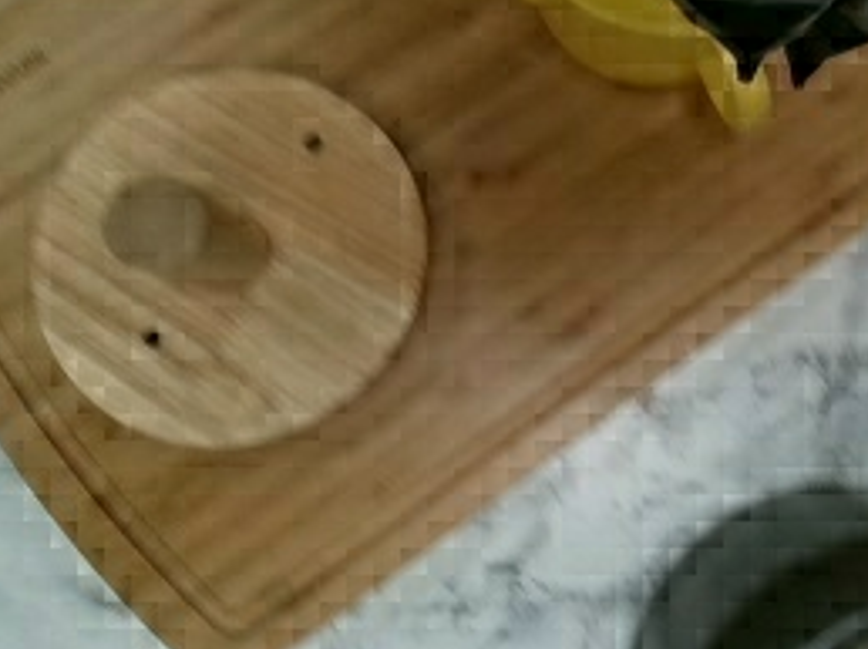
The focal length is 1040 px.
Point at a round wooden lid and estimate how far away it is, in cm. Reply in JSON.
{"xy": [230, 247], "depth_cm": 34.3}
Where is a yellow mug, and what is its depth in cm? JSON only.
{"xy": [617, 25], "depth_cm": 34.6}
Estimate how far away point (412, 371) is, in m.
0.399
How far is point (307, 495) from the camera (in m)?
0.391
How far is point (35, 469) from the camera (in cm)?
39.5
